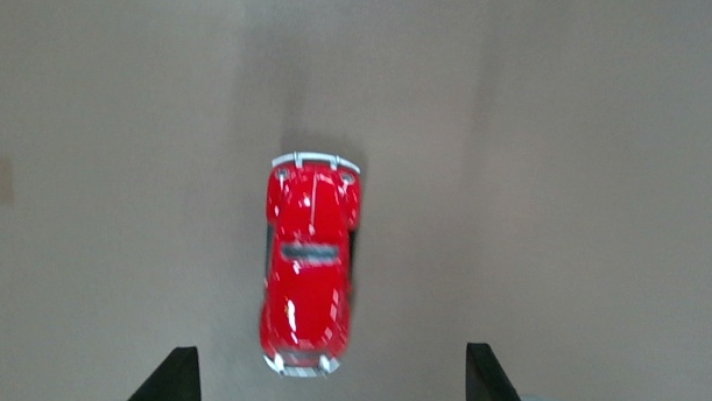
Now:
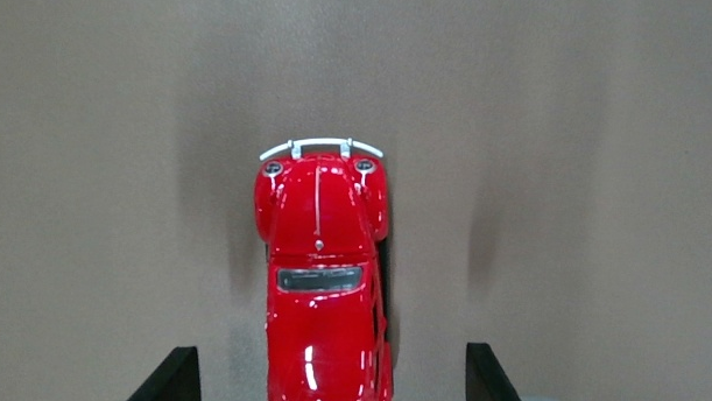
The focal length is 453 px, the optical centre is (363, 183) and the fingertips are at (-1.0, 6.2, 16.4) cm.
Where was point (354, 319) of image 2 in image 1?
[330, 282]
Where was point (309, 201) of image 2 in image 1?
[307, 200]
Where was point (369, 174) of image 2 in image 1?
[350, 184]
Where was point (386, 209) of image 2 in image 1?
[358, 207]
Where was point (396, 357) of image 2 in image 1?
[355, 309]
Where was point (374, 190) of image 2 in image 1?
[352, 195]
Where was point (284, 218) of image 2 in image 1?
[290, 210]
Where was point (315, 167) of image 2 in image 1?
[313, 176]
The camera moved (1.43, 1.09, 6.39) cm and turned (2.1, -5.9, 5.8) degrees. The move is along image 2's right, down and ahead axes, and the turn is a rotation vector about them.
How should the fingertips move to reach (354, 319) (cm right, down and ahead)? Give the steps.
Match in image 1: (330, 282)
Lens distortion: small
Corrected for the turn = (330, 282) rotated by (-2.1, 5.9, -5.8) degrees = (388, 300)
Disparity in x = 388 - 354 = 34 px
Pixels from centre = 388 - 363 = 25 px
Depth = (focal length * move right - pixels from centre * move ahead) / disparity = (453 * 1.43 - 25 * 6.39) / 34 = (647.79 - 159.75) / 34 = 488.04 / 34 = 14.4 cm
Right of the camera = (x - centre x) * depth / focal length = (354 - 363) * 14.4 / 453 = -0.3 cm
Down from the camera = (y - centre y) * depth / focal length = (319 - 183) * 14.4 / 453 = 4.3 cm
Offset = (right, down, depth) - fingertips = (-0.3, 4.3, 14.4) - (-1.0, 6.2, 16.4) = (0.7, -1.9, -2.0) cm
Between the fingers? no
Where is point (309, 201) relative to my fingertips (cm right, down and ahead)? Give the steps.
Match in image 1: (307, 200)
Lens distortion: small
Corrected for the turn = (307, 200) rotated by (-2.1, 5.9, -5.8) degrees = (357, 220)
Disparity in x = 357 - 309 = 48 px
Pixels from centre = 357 - 363 = -6 px
Depth = (focal length * move right - pixels from centre * move ahead) / disparity = (453 * 1.43 - (-6) * 6.39) / 48 = (647.79 - (-38.34)) / 48 = 686.13 / 48 = 14.3 cm
Right of the camera = (x - centre x) * depth / focal length = (309 - 363) * 14.3 / 453 = -1.7 cm
Down from the camera = (y - centre y) * depth / focal length = (201 - 183) * 14.3 / 453 = 0.6 cm
Offset = (right, down, depth) - fingertips = (-1.7, 0.6, 14.3) - (-1.0, 6.2, 16.4) = (-0.7, -5.6, -2.1) cm
Between the fingers? no
